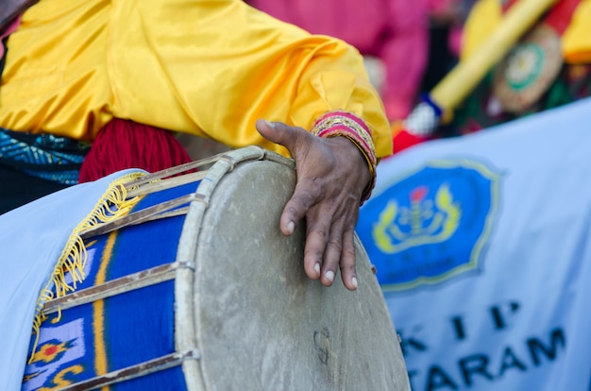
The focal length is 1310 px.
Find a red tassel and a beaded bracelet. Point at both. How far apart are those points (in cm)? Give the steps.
Red tassel: at (131, 150), depth ~ 136.8 cm
Beaded bracelet: at (354, 135), depth ~ 130.5 cm
Gap in the image plane ~ 23.1 cm
Depth gap = 136.8 - 130.5 = 6.3 cm
Distance = sqrt(gap in the image plane**2 + depth gap**2) = sqrt(23.1**2 + 6.3**2) = 23.9 cm
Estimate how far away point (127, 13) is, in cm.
137.2
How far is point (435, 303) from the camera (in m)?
1.74
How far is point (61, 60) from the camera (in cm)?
140.1
